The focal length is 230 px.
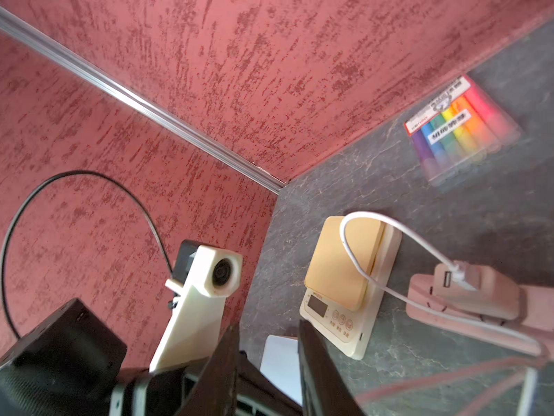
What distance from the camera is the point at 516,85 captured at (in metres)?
0.29

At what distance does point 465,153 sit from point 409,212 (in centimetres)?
9.1

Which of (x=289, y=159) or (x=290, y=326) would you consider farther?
(x=289, y=159)

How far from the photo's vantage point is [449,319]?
0.22 m

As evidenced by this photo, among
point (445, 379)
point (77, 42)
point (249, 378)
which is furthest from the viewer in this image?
point (77, 42)

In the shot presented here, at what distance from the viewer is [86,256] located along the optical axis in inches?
21.07

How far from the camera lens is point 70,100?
58.4 cm

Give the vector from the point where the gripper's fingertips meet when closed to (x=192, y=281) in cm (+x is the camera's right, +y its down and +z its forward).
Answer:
(-5.7, 0.0, 6.9)

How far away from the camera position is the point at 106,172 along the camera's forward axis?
0.59 meters

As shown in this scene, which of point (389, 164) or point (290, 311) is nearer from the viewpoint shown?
point (389, 164)

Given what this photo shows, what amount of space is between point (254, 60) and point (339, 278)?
416mm

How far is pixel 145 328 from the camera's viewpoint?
56.6cm

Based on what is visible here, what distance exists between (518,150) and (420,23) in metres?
0.22

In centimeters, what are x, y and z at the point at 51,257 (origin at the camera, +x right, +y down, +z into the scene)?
(-51.1, 10.3, 50.2)

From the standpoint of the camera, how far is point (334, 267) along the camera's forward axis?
369 mm

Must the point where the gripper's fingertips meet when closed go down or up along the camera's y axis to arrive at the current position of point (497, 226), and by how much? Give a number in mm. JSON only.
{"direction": "up", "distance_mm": 32}

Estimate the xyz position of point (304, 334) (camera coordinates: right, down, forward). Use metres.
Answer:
(0.010, 0.043, 0.088)

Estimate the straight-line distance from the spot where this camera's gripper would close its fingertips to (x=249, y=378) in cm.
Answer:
7.2

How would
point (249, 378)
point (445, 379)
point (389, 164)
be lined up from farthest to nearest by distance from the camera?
point (389, 164) → point (445, 379) → point (249, 378)

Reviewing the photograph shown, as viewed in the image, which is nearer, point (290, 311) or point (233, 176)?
point (290, 311)

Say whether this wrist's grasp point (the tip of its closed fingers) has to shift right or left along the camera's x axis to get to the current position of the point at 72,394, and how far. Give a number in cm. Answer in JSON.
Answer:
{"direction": "left", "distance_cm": 13.8}

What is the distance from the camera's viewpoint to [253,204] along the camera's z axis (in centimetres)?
79.6

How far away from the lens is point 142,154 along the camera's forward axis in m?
0.65

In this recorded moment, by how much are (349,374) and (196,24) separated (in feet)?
1.96

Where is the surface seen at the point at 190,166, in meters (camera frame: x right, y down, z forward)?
(-0.270, -0.120, 0.713)

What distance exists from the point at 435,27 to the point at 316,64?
18.1cm
